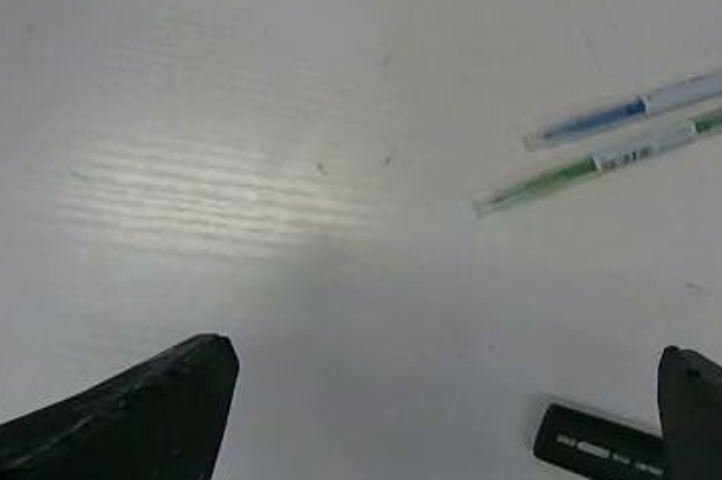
The z-distance from the camera to the green pen @ (626, 153) is thirty-four centimetres.
Relative to the end effector, the green pen @ (626, 153) falls on the right.
Along the tool axis, the blue pen @ (676, 95) sits beyond the tool tip by twenty centimetres.
